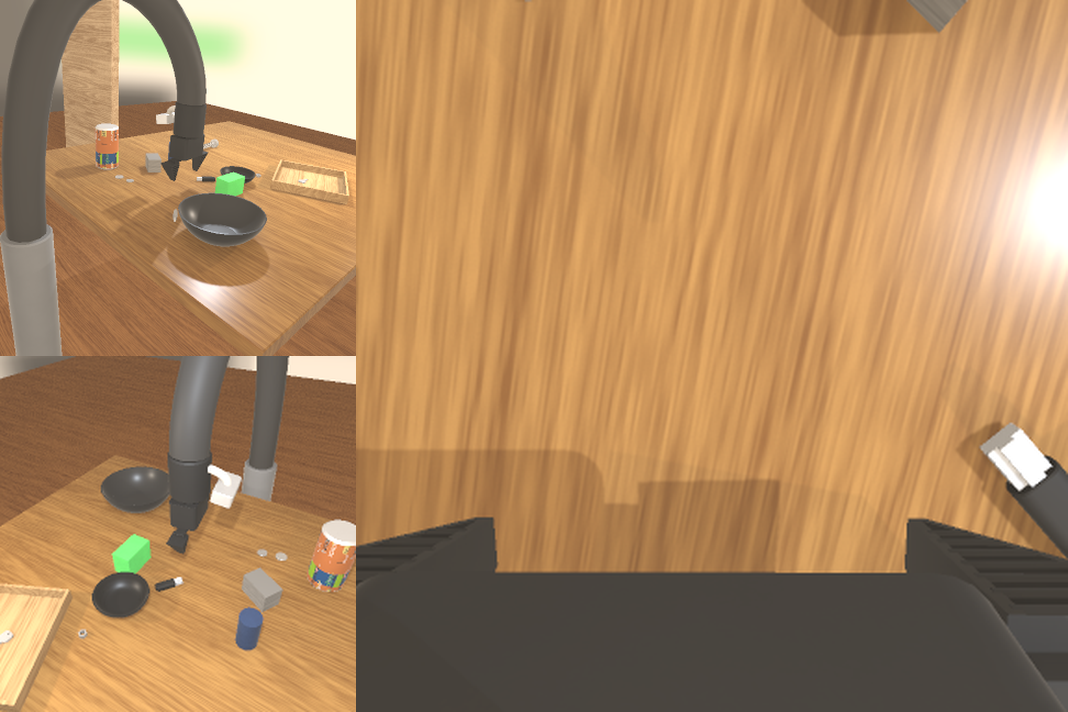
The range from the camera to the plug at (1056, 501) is 15.5cm.
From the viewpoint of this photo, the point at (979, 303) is 15.9cm away.
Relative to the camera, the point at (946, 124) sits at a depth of 15.1cm.
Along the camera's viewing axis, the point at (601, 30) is 15.3cm out.
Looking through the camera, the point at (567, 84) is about 15.6cm away.
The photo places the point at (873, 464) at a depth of 17.0cm.
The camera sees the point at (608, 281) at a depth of 16.5cm.
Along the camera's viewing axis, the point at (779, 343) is 16.5cm out.
